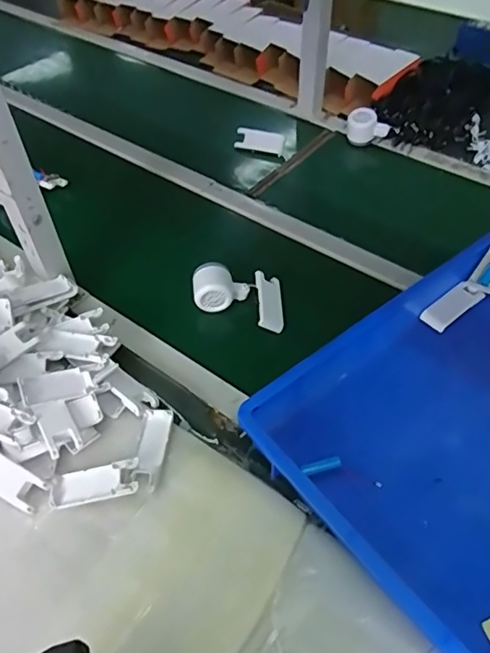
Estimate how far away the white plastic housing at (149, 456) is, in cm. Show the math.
Edge pixels: (167, 410), (147, 491)
Real size ≈ 10.1 cm
Size in the image = √((167 − 147)² + (491 − 410)²) = 83 px
Focal length ≈ 520 px
Depth = focal length × real size / size in the image = 520 × 10.1 / 83 = 63.3 cm
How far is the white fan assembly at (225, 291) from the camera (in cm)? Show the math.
Edge pixels: (191, 279), (282, 306)
Real size ≈ 14.0 cm
Size in the image = √((282 − 191)² + (306 − 279)²) = 95 px
Depth = focal length × real size / size in the image = 520 × 14.0 / 95 = 76.6 cm
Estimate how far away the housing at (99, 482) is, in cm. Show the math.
Edge pixels: (50, 499), (137, 480)
Real size ≈ 10.2 cm
Size in the image = √((137 − 50)² + (499 − 480)²) = 89 px
Depth = focal length × real size / size in the image = 520 × 10.2 / 89 = 59.6 cm
